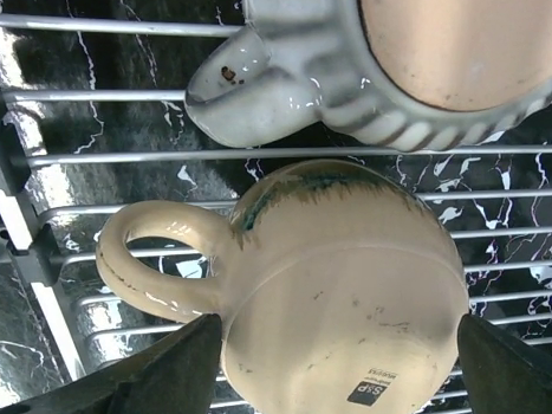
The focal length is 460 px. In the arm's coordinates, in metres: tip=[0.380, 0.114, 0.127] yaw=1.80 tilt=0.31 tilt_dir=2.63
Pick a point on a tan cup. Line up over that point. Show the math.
Tan cup: at (335, 285)
Going straight down, the gripper lands at: (338, 324)
Offset right in the image ≈ -0.001 m
Offset up in the image ≈ 0.017 m
Image right, in the arm's axes = (cos(yaw), sin(yaw)) = (cos(1.80), sin(1.80)) = (-0.227, 0.974)
Image up, in the arm's axes = (-sin(yaw), cos(yaw)) = (-0.974, -0.227)
Move = offset right × image right + offset up × image up = -0.001 × (-0.227, 0.974) + 0.017 × (-0.974, -0.227) = (-0.016, -0.005) m
Target = tip + move = (0.380, 0.114) + (-0.016, -0.005) = (0.364, 0.109) m
Length of the move = √((-0.016)² + (-0.005)²) = 0.017 m
Lined up to begin with (within 0.02 m)? 0.017 < 0.02, so yes
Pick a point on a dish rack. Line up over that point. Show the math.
Dish rack: at (10, 234)
Going straight down, the gripper lands at: (338, 324)
Offset right in the image ≈ -0.108 m
Offset up in the image ≈ 0.016 m
Image right, in the arm's axes = (cos(yaw), sin(yaw)) = (cos(1.80), sin(1.80)) = (-0.227, 0.974)
Image up, in the arm's axes = (-sin(yaw), cos(yaw)) = (-0.974, -0.227)
Move = offset right × image right + offset up × image up = -0.108 × (-0.227, 0.974) + 0.016 × (-0.974, -0.227) = (0.009, -0.109) m
Target = tip + move = (0.380, 0.114) + (0.009, -0.109) = (0.389, 0.005) m
Length of the move = √(0.009² + (-0.109)²) = 0.109 m
Lined up to begin with (within 0.02 m)? 0.109 ≥ 0.02, so no
